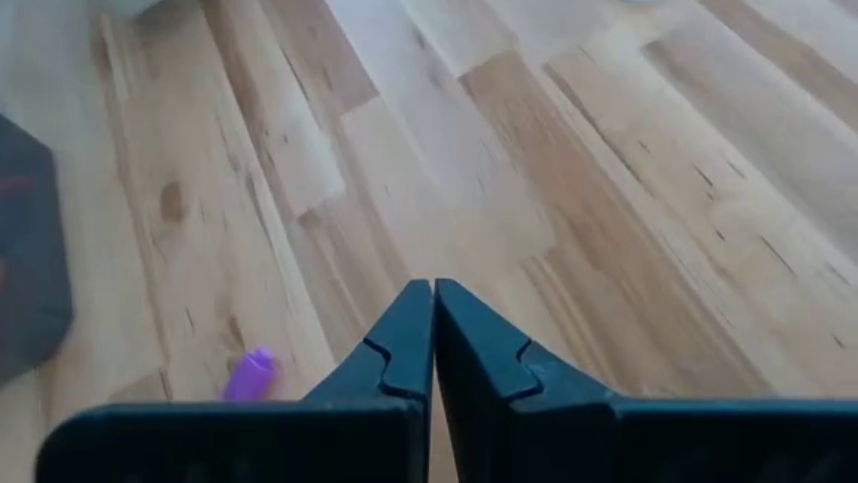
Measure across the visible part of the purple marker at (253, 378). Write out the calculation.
Real span ≈ 1.9 cm
Opposite edges: (236, 369), (270, 388)
Apparent span = √((270 − 236)² + (388 − 369)²) = 39 px
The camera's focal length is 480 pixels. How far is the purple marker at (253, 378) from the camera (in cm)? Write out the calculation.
Depth = focal length × real span / apparent span = 480 × 1.9 / 39 = 23.4 cm
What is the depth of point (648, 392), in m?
0.20
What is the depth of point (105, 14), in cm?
42.2
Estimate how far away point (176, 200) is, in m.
0.32
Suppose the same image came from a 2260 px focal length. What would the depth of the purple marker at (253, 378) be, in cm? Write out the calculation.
Depth = focal length × real span / apparent span = 2260 × 1.9 / 39 = 110.1 cm
